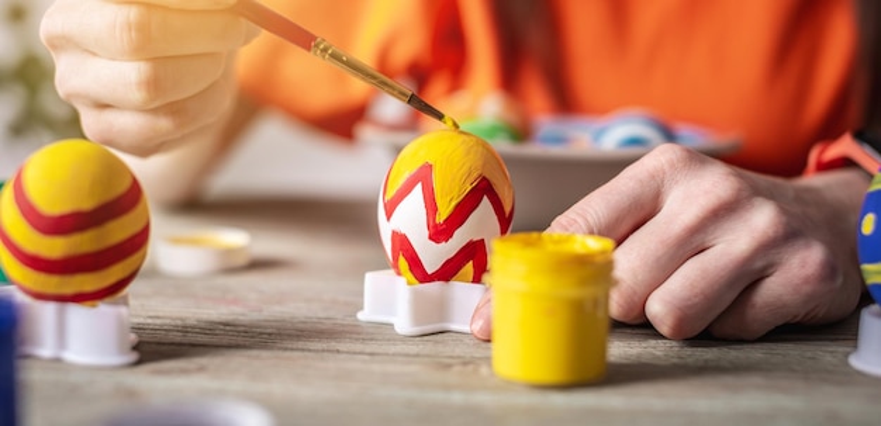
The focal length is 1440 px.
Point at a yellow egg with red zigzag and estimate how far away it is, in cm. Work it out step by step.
Pixel: (444, 207)
Edge pixels: (421, 281), (466, 132)
Apparent size = √((466 − 421)² + (281 − 132)²) = 156 px
Physical size ≈ 5.5 cm
Distance from the camera = focal length × physical size ÷ apparent size = 1440 × 5.5 ÷ 156 = 50.8 cm
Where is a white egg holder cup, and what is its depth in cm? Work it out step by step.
Pixel: (420, 304)
Edge pixels: (365, 300), (473, 308)
Apparent size = √((473 − 365)² + (308 − 300)²) = 108 px
Physical size ≈ 3.9 cm
Distance from the camera = focal length × physical size ÷ apparent size = 1440 × 3.9 ÷ 108 = 52.0 cm
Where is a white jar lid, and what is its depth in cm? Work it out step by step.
Pixel: (203, 252)
Edge pixels: (156, 257), (249, 246)
Apparent size = √((249 − 156)² + (257 − 246)²) = 94 px
Physical size ≈ 4.0 cm
Distance from the camera = focal length × physical size ÷ apparent size = 1440 × 4.0 ÷ 94 = 61.3 cm
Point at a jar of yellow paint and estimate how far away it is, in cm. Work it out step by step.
Pixel: (550, 307)
Edge pixels: (549, 385), (552, 234)
Apparent size = √((552 − 549)² + (385 − 234)²) = 151 px
Physical size ≈ 4.7 cm
Distance from the camera = focal length × physical size ÷ apparent size = 1440 × 4.7 ÷ 151 = 44.8 cm
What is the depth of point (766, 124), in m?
0.82
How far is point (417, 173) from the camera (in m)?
0.51
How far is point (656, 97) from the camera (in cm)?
83.3
